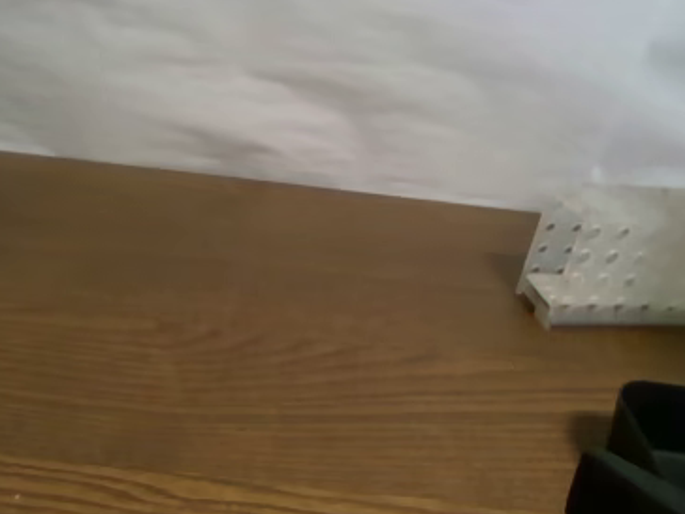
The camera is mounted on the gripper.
dist pixel (638, 266) to the white backdrop located at (241, 34) (cm): 39
Euclidean pixel (644, 130)–pixel (277, 330) (cm): 43
pixel (93, 113) → pixel (516, 330) length (cm): 45
Euclidean pixel (8, 266)–pixel (270, 300) (cm): 20
nearer item, the white backdrop located at (241, 34) vs pixel (516, 330): pixel (516, 330)
